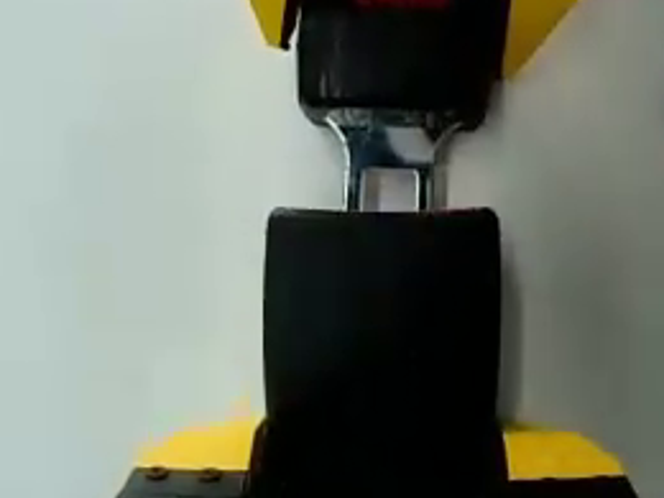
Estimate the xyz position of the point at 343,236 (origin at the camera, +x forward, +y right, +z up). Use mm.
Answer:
(111, 2, 3)

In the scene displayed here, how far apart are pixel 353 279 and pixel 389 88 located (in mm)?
47

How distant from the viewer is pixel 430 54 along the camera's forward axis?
4.71 inches

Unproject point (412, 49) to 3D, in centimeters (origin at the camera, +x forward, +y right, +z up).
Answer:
(12.0, 1.9, 4.7)

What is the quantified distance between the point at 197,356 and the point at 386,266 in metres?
0.07

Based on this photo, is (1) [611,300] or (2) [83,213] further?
(2) [83,213]

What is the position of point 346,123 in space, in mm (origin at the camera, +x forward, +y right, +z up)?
(131, 3, 31)

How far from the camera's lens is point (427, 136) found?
130 millimetres

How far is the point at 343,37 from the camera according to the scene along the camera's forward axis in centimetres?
12.3

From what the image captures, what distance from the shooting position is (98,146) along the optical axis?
0.16m

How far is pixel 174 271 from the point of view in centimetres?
14.9

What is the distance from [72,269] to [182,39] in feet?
0.27

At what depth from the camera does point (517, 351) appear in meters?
0.13

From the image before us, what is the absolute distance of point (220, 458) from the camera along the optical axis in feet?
0.30

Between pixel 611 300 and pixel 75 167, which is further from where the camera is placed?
pixel 75 167

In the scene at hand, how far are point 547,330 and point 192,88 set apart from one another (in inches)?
4.84

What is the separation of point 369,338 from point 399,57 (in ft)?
0.21

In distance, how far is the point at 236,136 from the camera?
151 millimetres

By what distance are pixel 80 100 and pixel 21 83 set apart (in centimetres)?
3.3

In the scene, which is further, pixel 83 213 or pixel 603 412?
pixel 83 213

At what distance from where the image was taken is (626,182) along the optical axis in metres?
0.13
